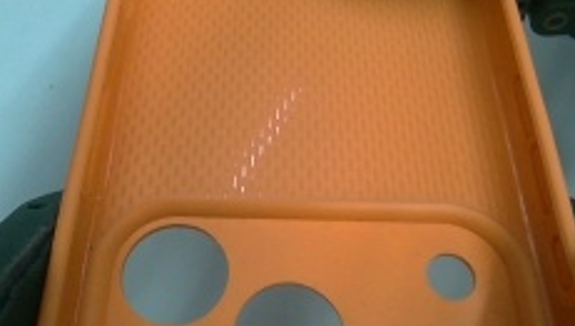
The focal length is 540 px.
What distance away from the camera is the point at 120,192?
0.283ft

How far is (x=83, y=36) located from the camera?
199 mm

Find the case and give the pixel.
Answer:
(299, 110)

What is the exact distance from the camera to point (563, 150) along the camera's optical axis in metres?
0.20

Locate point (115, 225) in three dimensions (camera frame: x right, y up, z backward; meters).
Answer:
(-0.027, -0.010, -0.084)

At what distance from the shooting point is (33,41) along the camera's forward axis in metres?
0.20

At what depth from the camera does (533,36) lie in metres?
0.23

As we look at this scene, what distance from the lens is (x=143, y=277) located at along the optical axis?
166 millimetres

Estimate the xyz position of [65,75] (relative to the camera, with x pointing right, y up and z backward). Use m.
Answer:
(-0.080, 0.031, -0.191)

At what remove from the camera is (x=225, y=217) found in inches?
3.35

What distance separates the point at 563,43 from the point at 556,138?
1.75 inches

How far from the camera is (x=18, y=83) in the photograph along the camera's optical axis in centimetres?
18.8
